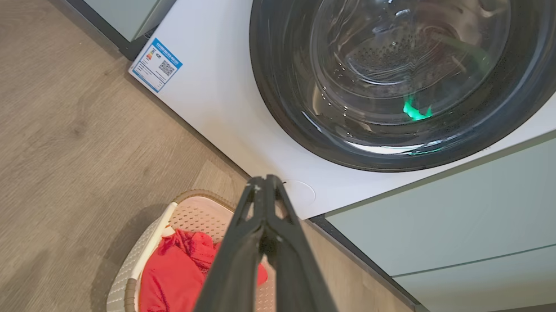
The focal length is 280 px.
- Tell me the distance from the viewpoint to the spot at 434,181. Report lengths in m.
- 0.65 m
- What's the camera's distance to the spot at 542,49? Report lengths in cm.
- 39 cm
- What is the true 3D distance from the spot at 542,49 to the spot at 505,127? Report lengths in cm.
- 13 cm
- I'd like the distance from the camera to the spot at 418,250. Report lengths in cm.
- 87 cm
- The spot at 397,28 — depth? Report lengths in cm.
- 44 cm
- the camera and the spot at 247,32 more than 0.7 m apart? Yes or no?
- no
